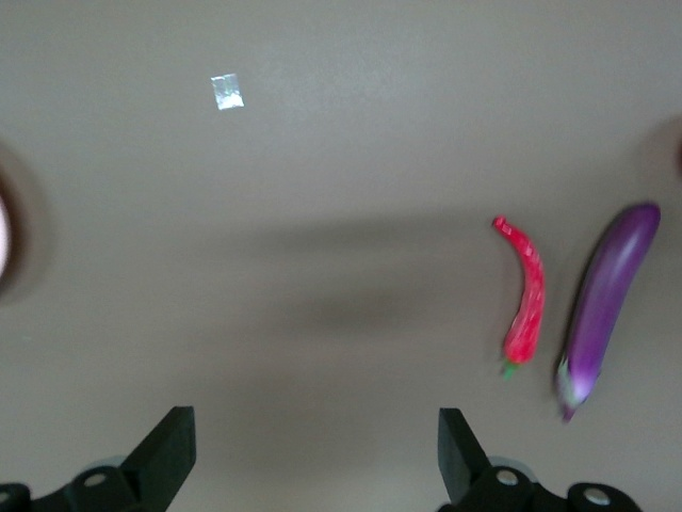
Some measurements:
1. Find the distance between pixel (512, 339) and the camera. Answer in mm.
around 437 millimeters
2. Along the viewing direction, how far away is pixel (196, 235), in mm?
around 428 millimeters
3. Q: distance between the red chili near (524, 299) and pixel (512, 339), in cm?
around 4.5 centimeters
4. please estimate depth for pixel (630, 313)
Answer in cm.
around 44.7 centimeters
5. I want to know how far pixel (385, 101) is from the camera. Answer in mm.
around 394 millimeters
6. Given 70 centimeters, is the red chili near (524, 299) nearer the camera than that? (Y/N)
Y
